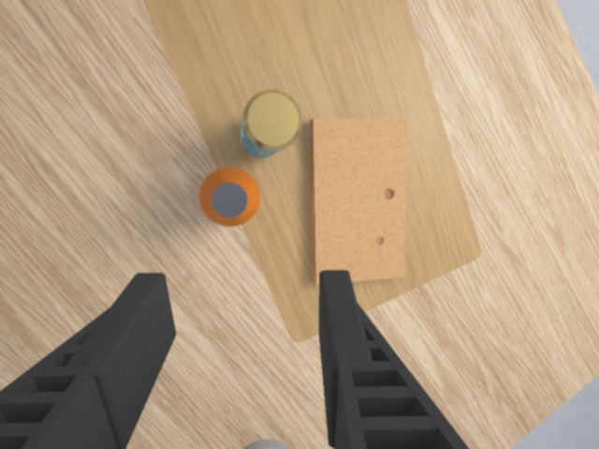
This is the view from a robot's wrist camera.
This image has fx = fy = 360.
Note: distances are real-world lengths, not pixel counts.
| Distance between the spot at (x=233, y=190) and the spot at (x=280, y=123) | 72mm |
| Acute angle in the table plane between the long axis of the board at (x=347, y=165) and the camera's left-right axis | 89° |
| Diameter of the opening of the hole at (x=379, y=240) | 11mm |
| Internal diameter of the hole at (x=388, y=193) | 15mm |
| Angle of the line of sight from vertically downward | 13° |
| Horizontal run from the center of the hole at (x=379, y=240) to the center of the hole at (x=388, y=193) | 62mm |
